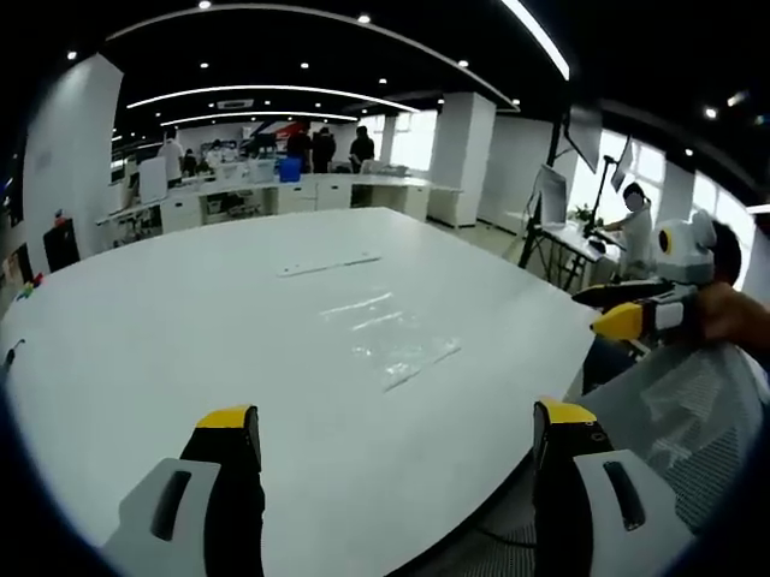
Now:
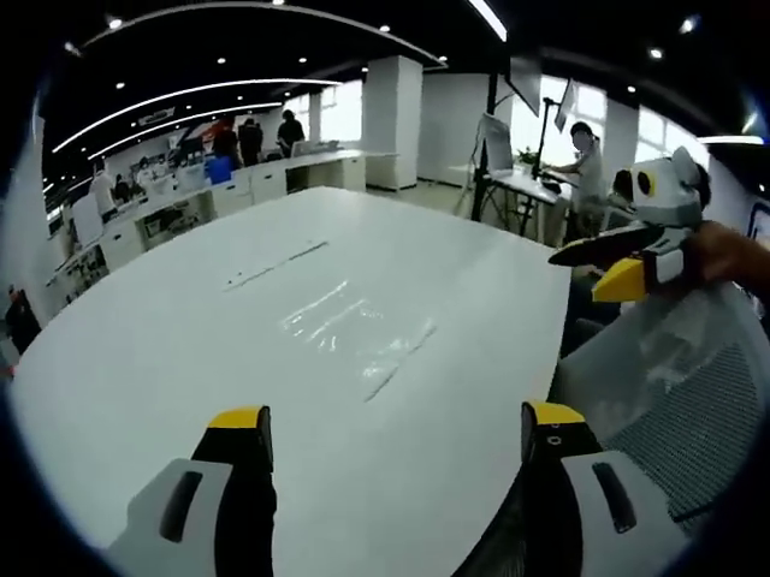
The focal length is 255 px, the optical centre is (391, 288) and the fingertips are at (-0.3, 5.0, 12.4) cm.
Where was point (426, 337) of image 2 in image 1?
[450, 353]
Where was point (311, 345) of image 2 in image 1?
[345, 338]
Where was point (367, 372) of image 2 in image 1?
[389, 371]
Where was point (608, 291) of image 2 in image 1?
[607, 327]
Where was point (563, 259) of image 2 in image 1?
[583, 298]
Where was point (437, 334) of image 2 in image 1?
[460, 353]
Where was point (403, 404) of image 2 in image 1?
[415, 405]
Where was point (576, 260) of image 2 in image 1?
[593, 301]
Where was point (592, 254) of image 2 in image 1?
[609, 299]
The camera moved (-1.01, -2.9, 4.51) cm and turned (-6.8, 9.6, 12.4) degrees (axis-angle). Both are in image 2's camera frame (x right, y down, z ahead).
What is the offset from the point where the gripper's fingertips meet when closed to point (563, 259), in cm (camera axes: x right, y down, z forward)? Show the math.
Match in image 1: (583, 298)
Lens distortion: too large to triangulate
Estimated depth ≈ 23.8 cm
Right of the camera ≈ 19.4 cm
Down from the camera ≈ -3.3 cm
From the fingertips = (right, down, depth) - fingertips = (19.4, -3.3, 23.8) - (-0.3, 5.0, 12.4) = (19.7, -8.3, 11.4) cm
Between the fingers? no
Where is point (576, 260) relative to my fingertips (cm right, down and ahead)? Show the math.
Match in image 1: (593, 301)
Lens distortion: too large to triangulate
Estimated depth ≈ 22.8 cm
Right of the camera ≈ 20.7 cm
Down from the camera ≈ -3.1 cm
From the fingertips = (right, down, depth) - fingertips = (20.7, -3.1, 22.8) - (-0.3, 5.0, 12.4) = (21.0, -8.1, 10.4) cm
Between the fingers? no
